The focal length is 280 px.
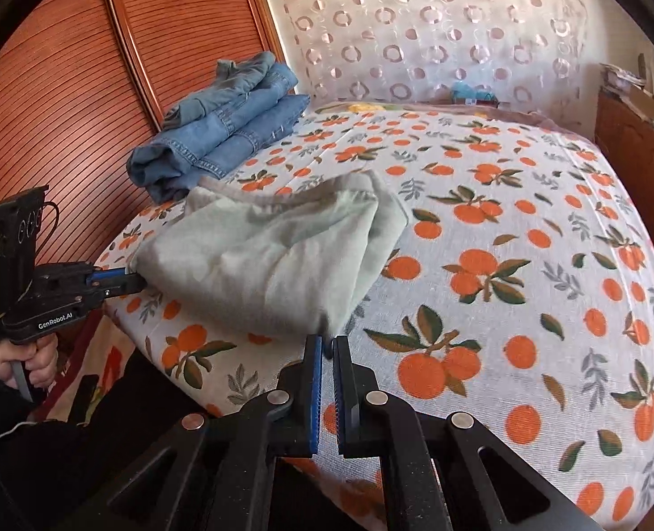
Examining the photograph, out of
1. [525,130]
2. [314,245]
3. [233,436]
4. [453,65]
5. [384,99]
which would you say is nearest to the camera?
[233,436]

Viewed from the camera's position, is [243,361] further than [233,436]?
Yes

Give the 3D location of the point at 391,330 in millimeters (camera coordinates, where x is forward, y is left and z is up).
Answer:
(152, -36, -36)

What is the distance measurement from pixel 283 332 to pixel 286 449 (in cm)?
8.3

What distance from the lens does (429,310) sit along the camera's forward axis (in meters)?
0.156

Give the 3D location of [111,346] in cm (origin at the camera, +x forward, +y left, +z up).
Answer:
(52.6, 54.2, -19.9)

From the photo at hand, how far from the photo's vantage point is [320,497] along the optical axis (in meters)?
0.101

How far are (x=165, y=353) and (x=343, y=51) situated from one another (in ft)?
7.409

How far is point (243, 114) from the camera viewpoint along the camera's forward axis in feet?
1.158

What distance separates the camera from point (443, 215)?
21.1cm

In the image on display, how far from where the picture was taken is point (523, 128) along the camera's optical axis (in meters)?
0.303

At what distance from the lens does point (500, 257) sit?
168 millimetres

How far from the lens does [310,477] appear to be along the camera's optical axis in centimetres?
10.9

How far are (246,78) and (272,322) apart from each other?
0.392 metres

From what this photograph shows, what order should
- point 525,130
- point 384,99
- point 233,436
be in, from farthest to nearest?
point 384,99, point 525,130, point 233,436

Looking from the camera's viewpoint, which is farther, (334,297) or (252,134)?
(252,134)

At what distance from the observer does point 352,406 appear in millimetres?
75

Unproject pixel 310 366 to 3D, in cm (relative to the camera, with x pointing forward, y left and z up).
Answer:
(9.4, 0.6, -3.6)

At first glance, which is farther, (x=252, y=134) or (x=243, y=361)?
(x=252, y=134)

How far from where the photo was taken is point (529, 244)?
0.554 feet

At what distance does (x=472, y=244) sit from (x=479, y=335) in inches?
2.91

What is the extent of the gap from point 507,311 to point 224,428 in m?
0.158

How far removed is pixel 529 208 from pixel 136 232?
0.479 meters
